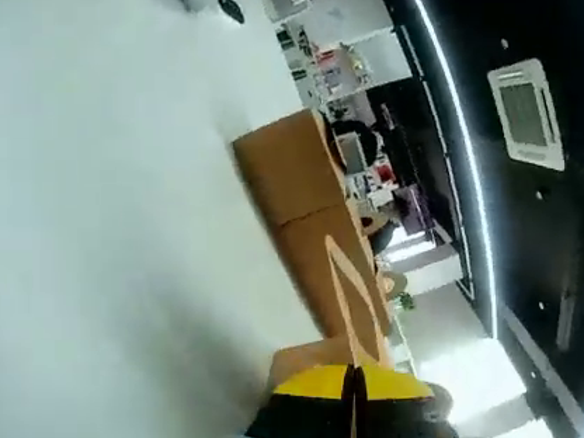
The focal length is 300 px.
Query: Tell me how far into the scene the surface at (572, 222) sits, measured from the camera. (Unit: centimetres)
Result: approx. 176.4 centimetres
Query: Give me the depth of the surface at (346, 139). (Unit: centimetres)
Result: approx. 256.6 centimetres
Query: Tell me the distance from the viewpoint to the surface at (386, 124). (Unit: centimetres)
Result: approx. 570.5 centimetres
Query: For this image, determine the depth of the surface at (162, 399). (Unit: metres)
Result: approx. 0.097 metres
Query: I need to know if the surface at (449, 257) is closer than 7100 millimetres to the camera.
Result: yes
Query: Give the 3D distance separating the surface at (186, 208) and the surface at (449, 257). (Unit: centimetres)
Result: approx. 517.2 centimetres
